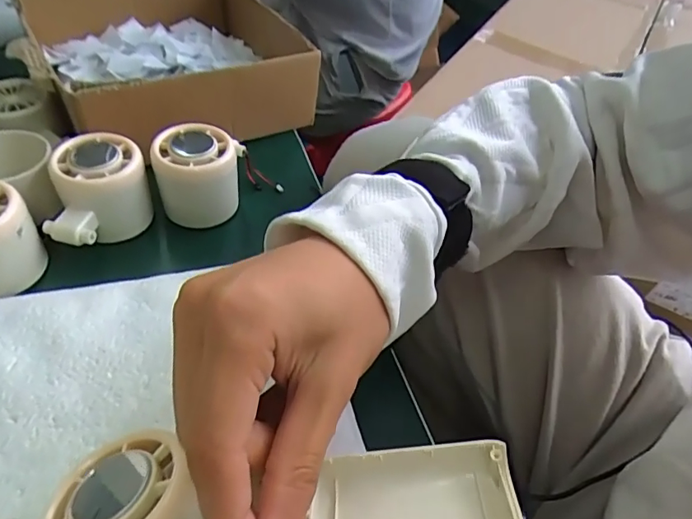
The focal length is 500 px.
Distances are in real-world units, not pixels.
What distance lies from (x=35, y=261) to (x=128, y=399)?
0.376 ft

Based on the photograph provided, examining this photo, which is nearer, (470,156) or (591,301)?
(470,156)

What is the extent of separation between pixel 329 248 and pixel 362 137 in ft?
0.67

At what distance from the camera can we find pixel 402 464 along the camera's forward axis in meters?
0.20

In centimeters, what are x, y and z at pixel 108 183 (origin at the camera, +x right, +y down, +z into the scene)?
(-15.0, -4.8, 31.4)

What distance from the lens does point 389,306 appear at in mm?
204

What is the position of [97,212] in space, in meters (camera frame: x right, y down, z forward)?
(-0.161, -0.030, 0.324)

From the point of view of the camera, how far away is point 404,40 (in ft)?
2.81

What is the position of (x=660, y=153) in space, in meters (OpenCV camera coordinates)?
(0.172, -0.058, 0.273)

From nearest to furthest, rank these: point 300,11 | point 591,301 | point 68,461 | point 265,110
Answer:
point 68,461, point 591,301, point 265,110, point 300,11

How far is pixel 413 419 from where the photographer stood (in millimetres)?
284

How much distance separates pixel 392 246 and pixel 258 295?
68 mm

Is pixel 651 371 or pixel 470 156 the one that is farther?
pixel 651 371

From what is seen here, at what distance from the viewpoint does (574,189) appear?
0.29 m

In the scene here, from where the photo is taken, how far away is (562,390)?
14.19 inches

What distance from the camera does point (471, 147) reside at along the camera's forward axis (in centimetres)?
26.0

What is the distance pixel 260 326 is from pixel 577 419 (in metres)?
0.30

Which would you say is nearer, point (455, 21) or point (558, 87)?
point (558, 87)

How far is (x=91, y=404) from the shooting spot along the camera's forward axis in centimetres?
25.8

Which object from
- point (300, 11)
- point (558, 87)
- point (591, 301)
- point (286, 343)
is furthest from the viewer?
point (300, 11)

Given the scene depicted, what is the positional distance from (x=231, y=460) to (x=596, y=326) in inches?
11.33

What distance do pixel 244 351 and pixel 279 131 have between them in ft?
1.08

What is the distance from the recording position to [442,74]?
58.9 centimetres
